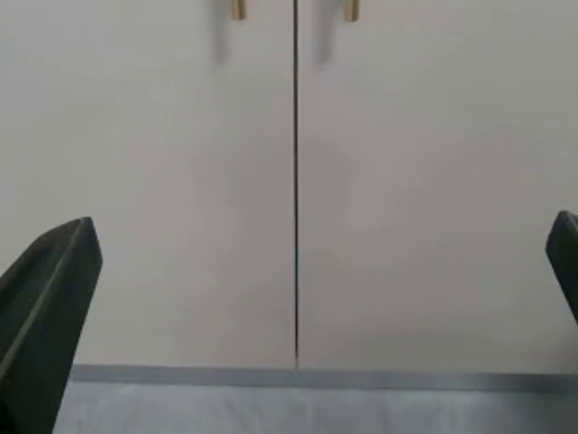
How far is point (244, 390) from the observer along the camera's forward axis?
2.710 ft

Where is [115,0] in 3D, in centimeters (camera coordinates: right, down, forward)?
(-12.8, -15.8, 45.6)

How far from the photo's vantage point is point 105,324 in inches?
26.98

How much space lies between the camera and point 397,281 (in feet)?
2.11

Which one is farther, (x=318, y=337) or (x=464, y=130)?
(x=318, y=337)

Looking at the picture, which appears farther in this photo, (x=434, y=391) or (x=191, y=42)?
(x=434, y=391)

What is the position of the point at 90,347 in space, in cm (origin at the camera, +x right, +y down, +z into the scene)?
(-23.7, 15.5, 71.2)

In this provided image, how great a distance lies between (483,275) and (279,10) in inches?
13.65

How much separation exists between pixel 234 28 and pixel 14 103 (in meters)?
0.20

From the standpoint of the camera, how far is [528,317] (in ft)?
2.23

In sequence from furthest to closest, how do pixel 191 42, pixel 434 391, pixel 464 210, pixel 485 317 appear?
1. pixel 434 391
2. pixel 485 317
3. pixel 464 210
4. pixel 191 42

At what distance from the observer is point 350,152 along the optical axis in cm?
53.9

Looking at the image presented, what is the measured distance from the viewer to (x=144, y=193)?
568mm

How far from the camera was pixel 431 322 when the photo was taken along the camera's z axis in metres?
0.68

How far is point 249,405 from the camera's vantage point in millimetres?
807

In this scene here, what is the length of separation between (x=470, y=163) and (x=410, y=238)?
9.8cm

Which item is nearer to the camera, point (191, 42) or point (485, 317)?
point (191, 42)

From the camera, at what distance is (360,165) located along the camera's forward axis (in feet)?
1.80

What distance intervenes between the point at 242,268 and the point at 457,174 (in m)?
0.23

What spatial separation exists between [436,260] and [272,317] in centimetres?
19.0

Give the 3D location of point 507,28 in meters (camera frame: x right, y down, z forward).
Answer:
(0.163, -0.140, 0.468)

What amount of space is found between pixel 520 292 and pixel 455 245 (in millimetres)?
108

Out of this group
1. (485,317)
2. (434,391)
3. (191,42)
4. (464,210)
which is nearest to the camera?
(191,42)
